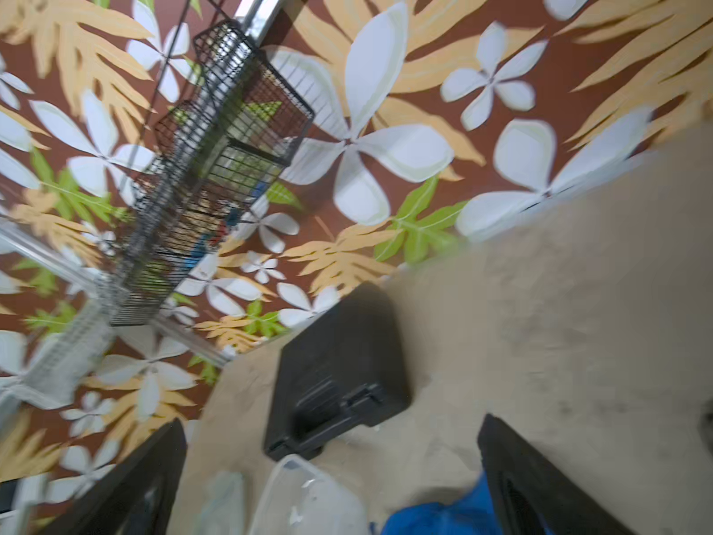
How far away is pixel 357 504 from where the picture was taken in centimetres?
34.8

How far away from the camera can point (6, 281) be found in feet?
2.205

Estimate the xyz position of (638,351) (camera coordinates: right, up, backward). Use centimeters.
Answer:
(22.2, -6.2, -26.1)

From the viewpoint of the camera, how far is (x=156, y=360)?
0.861m

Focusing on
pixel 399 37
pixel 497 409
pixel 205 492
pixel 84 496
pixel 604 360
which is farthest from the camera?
pixel 205 492

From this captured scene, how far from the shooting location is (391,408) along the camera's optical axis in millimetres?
361

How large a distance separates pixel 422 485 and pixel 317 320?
27.5 cm

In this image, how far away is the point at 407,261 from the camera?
0.564 meters

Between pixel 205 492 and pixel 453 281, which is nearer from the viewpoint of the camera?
pixel 453 281

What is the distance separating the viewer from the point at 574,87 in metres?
0.349

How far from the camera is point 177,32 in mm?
352

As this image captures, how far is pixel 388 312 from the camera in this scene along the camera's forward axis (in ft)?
1.530

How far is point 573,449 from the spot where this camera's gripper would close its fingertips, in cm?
25.0

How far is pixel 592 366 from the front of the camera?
27.5 cm

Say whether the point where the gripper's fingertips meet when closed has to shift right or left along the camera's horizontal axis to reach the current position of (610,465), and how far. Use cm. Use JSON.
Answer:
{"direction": "right", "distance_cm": 18.9}

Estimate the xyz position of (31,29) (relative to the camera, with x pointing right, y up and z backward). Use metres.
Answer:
(-0.457, 0.312, -0.377)

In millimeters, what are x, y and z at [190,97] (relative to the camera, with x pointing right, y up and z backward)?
(-242, 229, -412)

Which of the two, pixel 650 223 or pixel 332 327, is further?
pixel 332 327

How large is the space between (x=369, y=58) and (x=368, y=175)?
0.470 ft

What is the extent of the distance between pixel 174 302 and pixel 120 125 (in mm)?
499

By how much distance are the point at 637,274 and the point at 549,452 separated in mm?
166

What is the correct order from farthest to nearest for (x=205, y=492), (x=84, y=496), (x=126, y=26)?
(x=205, y=492)
(x=126, y=26)
(x=84, y=496)

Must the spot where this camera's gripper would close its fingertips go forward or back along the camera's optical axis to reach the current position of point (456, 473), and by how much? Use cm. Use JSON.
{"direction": "forward", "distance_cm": 20.3}

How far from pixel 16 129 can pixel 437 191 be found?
75.4cm

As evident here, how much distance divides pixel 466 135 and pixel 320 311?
47.6 cm

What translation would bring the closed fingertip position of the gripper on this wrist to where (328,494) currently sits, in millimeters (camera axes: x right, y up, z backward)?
(-28, -219, -287)

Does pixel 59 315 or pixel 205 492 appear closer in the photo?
pixel 205 492
